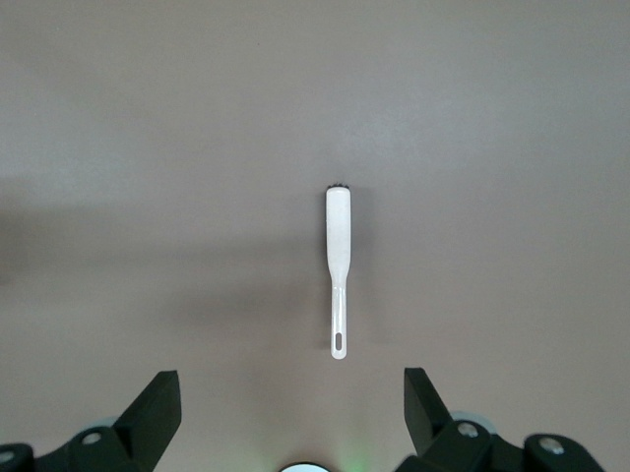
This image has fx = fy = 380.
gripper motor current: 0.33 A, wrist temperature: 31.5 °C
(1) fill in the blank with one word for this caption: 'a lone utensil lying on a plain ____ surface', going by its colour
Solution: grey
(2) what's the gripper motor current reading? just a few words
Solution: 0.33 A
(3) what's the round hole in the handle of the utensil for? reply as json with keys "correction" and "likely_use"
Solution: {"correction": "the hole is an elongated slot, not round", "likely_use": "probably hanging it up"}
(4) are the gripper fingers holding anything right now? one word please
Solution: no
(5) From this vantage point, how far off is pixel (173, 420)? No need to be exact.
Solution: Measured from the camera, pixel (173, 420) is 15 centimetres away.
